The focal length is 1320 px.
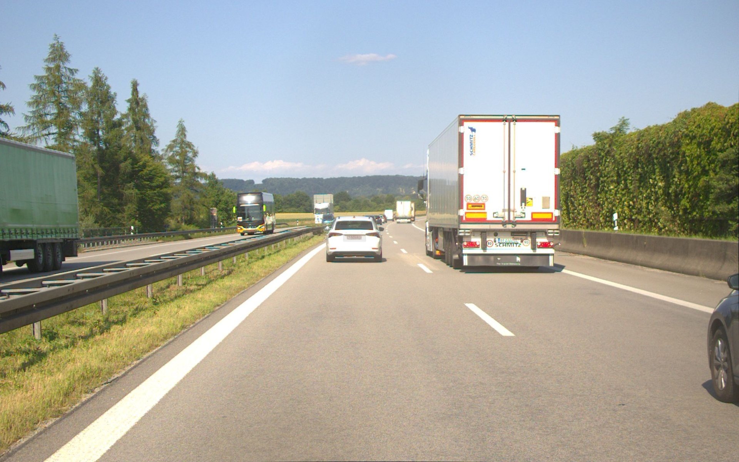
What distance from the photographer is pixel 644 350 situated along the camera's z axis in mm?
14640

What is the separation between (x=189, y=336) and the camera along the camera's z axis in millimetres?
16227

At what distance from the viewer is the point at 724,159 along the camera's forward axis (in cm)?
3665

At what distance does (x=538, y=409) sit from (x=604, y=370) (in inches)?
108

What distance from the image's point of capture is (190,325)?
1723 centimetres

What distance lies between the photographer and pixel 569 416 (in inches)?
392

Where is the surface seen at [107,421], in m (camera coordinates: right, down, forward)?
(-1.88, 1.40, 9.51)

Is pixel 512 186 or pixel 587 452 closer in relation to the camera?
pixel 587 452

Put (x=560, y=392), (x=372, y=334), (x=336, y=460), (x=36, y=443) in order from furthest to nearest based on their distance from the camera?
(x=372, y=334)
(x=560, y=392)
(x=36, y=443)
(x=336, y=460)

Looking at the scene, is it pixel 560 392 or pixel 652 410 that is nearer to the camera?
pixel 652 410

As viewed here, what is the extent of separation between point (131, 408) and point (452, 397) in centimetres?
261

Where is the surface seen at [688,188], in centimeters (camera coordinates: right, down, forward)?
(998, -118, 4099)

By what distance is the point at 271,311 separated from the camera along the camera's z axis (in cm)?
2008

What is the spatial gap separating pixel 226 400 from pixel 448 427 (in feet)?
6.99

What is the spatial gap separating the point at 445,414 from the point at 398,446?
1430mm

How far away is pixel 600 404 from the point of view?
1054 centimetres

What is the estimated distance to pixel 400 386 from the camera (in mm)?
11531

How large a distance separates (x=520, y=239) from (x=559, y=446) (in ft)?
80.3

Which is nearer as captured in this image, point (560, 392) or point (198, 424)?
point (198, 424)

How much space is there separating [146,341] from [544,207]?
64.0 ft

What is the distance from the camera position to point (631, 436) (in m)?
8.93

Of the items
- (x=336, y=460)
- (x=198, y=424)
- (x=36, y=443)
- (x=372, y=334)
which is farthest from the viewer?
(x=372, y=334)

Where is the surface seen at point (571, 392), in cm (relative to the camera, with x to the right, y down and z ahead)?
(174, 141, 1123)
